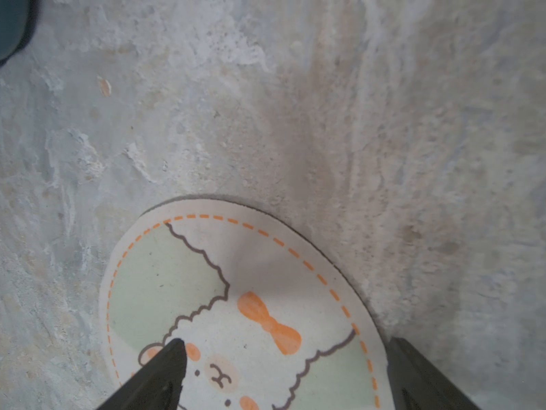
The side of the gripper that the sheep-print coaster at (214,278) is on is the left.
